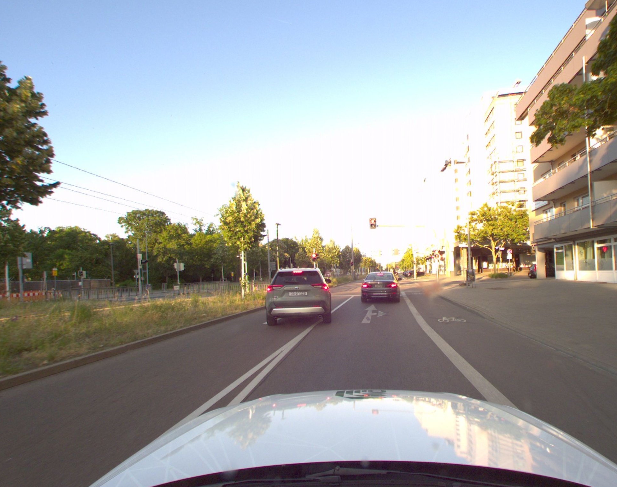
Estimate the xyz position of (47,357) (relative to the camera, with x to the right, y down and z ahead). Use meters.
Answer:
(-4.31, 1.93, 5.83)

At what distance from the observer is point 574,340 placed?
16.6ft

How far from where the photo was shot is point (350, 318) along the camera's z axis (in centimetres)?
938

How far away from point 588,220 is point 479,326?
1304 cm

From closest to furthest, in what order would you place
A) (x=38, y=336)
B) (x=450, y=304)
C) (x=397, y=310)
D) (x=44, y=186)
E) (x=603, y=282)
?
(x=38, y=336)
(x=44, y=186)
(x=397, y=310)
(x=450, y=304)
(x=603, y=282)

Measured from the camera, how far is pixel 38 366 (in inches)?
217

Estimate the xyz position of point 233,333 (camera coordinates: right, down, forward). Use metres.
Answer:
(-1.79, 2.23, 7.92)

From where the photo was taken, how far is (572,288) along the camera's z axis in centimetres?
1257

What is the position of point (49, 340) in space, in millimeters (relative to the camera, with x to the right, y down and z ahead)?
(-4627, 1778, 6339)

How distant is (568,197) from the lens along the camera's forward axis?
61.4 ft

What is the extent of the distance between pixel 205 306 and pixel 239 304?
1.58m

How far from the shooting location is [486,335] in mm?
6210

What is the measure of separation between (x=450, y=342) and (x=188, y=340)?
5.80m

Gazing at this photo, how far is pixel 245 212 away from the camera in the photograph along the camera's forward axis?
54.0ft

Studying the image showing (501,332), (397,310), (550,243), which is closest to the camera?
(501,332)

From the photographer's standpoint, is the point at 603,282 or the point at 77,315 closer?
the point at 77,315

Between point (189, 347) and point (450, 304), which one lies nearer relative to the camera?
point (189, 347)

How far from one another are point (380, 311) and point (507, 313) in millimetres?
4146

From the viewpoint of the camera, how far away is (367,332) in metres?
7.18

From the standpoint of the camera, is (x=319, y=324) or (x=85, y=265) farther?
(x=85, y=265)

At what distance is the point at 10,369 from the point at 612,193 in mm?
21929

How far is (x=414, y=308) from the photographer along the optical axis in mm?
11292

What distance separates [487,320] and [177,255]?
69.8 m
